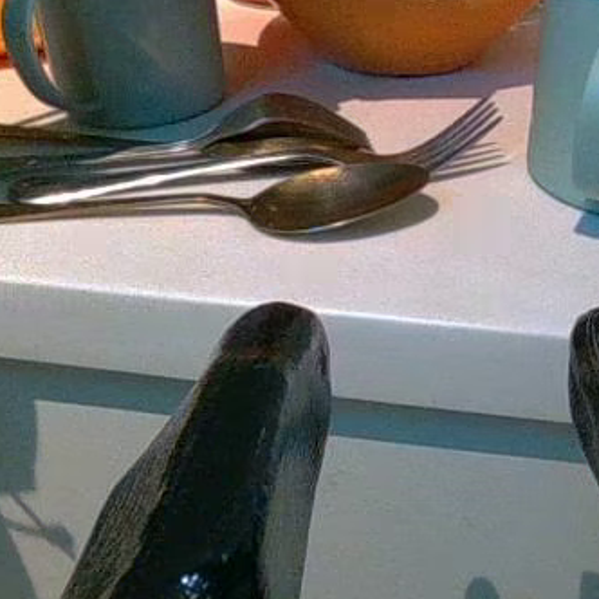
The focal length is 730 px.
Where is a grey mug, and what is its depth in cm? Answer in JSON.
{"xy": [121, 17], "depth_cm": 29.5}
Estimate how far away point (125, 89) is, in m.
0.31
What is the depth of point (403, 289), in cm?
22.4
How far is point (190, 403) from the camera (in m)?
0.07
